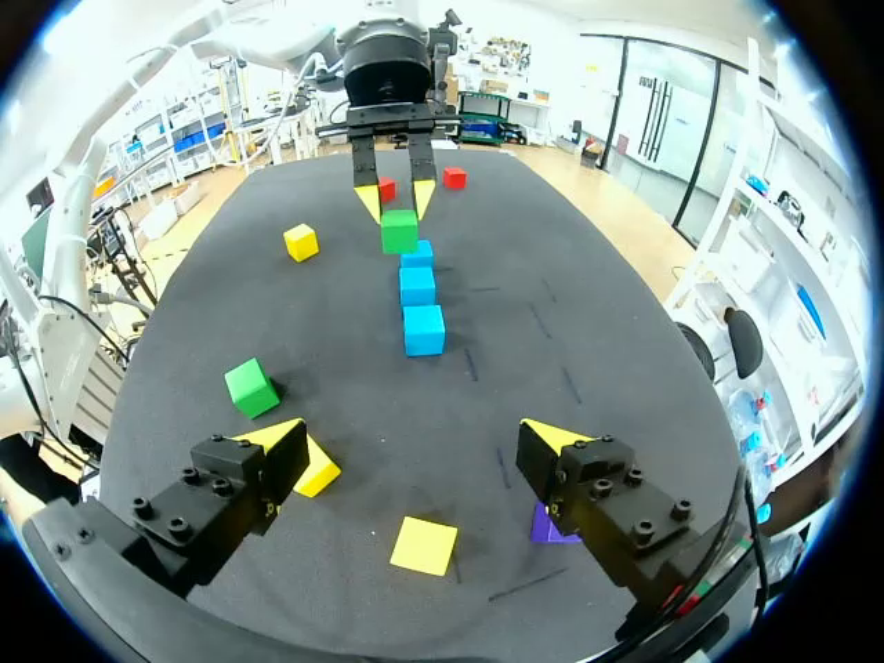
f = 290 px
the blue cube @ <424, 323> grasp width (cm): 3
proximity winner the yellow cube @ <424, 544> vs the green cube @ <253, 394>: yellow cube
